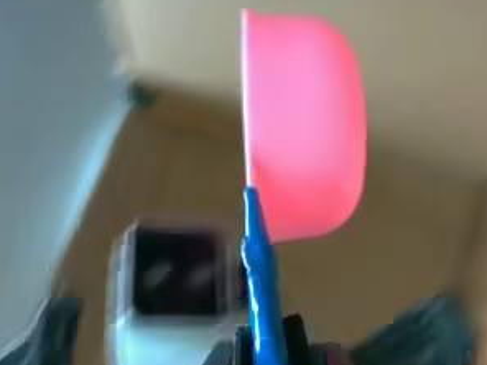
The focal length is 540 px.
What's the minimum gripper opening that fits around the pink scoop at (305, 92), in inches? Roughly 1.3 in.
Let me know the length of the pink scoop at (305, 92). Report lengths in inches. Roughly 2.4 in.
